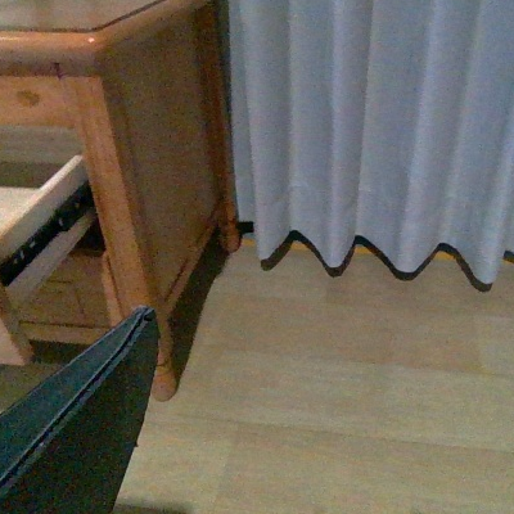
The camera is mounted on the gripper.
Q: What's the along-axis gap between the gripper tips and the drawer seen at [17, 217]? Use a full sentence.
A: Along the tool axis, the drawer seen at [17, 217] sits beyond the tool tip by 310mm.
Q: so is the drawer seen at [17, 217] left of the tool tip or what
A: Yep
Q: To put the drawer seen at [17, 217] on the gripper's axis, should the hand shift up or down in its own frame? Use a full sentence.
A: In the end effector's frame, pointing straight at the drawer seen at [17, 217] requires the gripper to move down.
